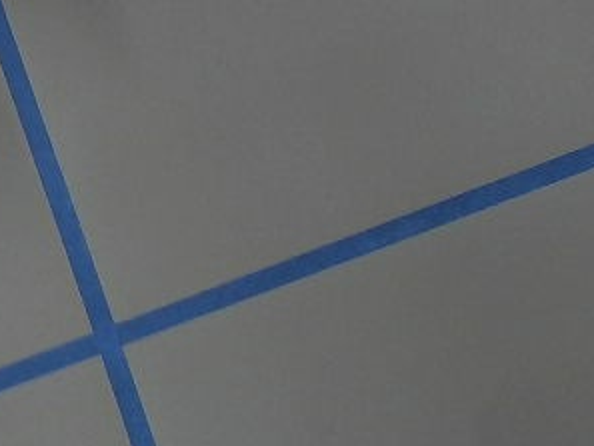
Report the depth value at the surface at 37,233.
=> About 40.9 cm
What's the distance from my viewpoint to the surface at 131,159?
=> About 40.7 cm
I want to know how far the surface at 1,29 is from the camera.
=> About 41.3 cm
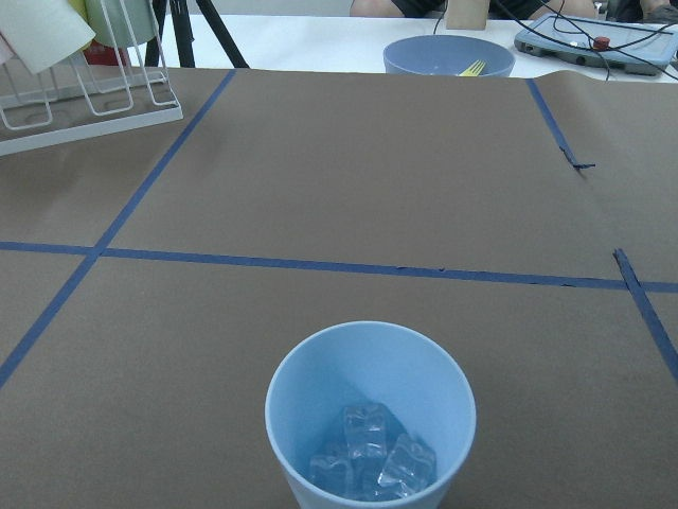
Report the depth value at the surface at 656,455.
=> About 25.2 cm
What's the distance from my viewpoint to the surface at 469,95?
=> About 60.8 cm
I want to know how far the surface at 377,33 is from the camera.
=> About 114.9 cm
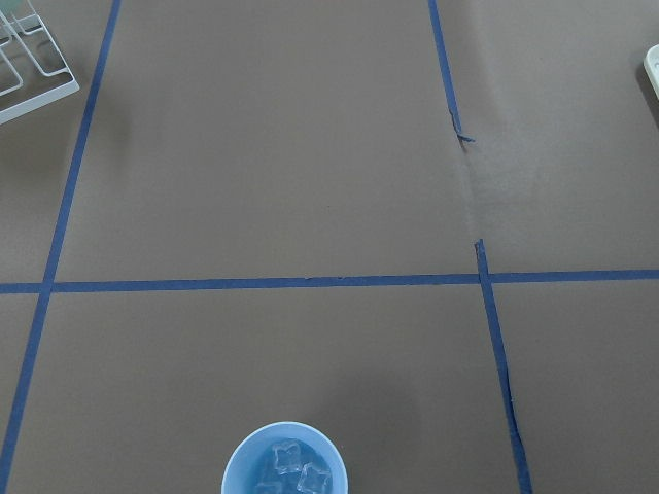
Report the depth value at the surface at 93,270.
=> About 44.0 cm
What's the distance from my viewpoint to the surface at 575,259?
=> About 46.0 cm
I want to know how far the surface at 399,399 is from the camera.
=> About 39.8 cm
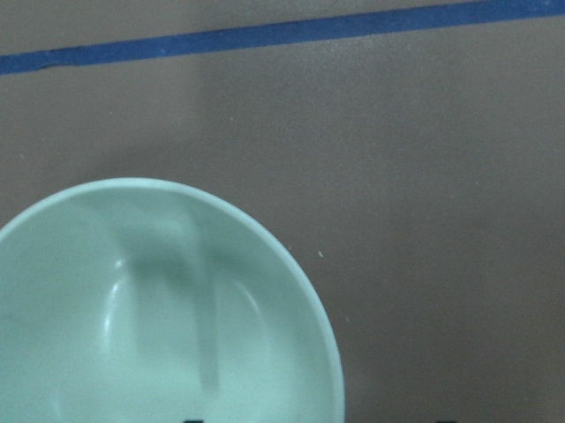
Report the depth value at the surface at 548,350.
=> About 16.5 cm
What's the distance from my viewpoint to the surface at 441,275?
=> About 17.1 cm
I want to know how far the surface at 517,221 is from the camera.
=> About 16.9 cm
